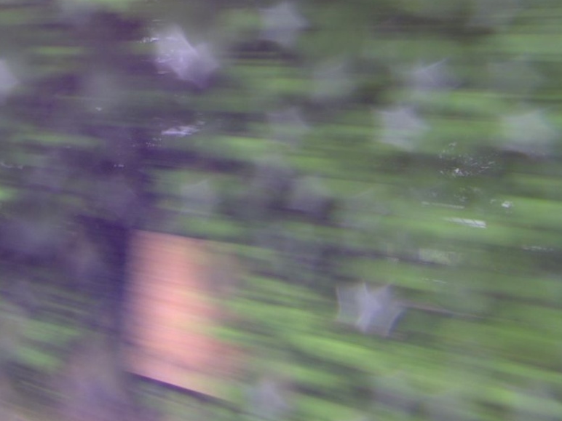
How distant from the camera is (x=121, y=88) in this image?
11.7 ft

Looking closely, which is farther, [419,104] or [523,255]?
[419,104]

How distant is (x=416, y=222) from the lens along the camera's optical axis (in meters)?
2.68

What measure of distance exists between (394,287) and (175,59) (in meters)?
1.34

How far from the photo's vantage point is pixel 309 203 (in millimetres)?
3111

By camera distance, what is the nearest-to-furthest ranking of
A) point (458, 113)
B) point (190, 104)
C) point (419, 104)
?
point (458, 113) → point (419, 104) → point (190, 104)

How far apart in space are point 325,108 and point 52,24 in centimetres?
135

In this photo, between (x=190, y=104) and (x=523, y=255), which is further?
(x=190, y=104)

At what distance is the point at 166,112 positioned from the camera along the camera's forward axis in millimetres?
3400

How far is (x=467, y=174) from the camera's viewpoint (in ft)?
9.63

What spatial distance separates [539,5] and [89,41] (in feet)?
6.09

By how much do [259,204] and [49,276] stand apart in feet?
5.91

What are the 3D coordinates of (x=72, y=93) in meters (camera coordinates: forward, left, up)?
(3.56, 1.07, 0.58)

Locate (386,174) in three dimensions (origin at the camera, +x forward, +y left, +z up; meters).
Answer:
(3.10, -0.41, 0.15)

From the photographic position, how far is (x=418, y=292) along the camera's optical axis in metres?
2.67

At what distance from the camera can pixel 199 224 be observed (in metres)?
3.16

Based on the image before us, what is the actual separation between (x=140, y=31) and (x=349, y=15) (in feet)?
3.41

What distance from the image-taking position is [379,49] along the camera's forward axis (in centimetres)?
289

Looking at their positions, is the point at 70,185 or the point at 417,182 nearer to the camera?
the point at 417,182

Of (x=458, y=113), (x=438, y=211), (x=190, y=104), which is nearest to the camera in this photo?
(x=458, y=113)

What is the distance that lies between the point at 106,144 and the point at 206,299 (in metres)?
0.98

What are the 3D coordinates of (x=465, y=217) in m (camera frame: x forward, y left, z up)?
(2.63, -0.61, -0.02)

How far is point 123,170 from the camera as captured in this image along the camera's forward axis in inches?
159
